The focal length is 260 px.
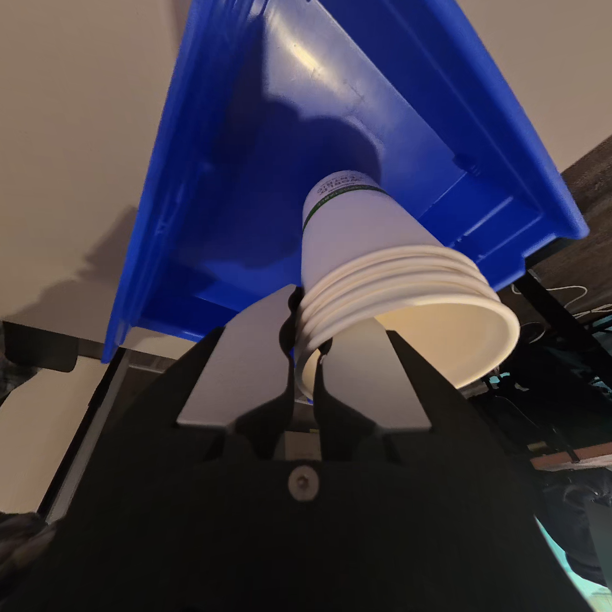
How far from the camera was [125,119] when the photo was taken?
175 mm

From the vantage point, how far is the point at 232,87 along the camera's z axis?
0.525 ft

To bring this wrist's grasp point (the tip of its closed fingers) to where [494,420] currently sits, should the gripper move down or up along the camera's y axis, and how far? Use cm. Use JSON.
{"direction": "down", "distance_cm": 64.1}

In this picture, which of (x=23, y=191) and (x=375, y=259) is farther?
(x=23, y=191)

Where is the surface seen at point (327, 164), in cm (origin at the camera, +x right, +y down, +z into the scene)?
(1.7, -11.3, 20.5)

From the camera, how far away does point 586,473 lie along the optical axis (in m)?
1.017

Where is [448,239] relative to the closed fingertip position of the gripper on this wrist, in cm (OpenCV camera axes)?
(12.0, -4.6, 7.2)

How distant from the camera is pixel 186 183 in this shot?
16.5 cm

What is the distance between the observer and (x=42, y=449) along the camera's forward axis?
1.375 meters

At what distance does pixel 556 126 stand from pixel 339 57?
0.179 m

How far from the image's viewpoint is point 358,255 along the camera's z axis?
102 mm

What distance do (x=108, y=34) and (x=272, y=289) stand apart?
21.9 centimetres

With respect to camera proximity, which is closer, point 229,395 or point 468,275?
point 229,395

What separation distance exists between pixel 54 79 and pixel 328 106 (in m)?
0.171

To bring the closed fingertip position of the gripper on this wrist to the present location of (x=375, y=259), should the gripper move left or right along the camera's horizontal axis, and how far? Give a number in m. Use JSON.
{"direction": "right", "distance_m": 0.026}

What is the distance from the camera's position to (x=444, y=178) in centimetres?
22.0

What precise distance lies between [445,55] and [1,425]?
7.147 ft

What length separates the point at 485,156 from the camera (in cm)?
15.8

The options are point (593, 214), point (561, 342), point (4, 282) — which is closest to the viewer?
point (4, 282)

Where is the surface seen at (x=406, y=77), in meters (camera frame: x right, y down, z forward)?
(0.057, -0.129, 0.145)

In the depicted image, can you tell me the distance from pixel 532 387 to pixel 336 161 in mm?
1867

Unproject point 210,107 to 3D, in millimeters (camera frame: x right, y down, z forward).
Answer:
(-50, -104, 134)

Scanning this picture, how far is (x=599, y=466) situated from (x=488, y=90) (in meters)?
1.618

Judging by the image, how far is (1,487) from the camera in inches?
48.78

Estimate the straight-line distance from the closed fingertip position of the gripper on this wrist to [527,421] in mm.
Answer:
1695

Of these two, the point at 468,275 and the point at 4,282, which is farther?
the point at 4,282

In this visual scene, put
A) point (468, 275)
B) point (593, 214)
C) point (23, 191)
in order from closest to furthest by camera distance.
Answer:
point (468, 275) < point (23, 191) < point (593, 214)
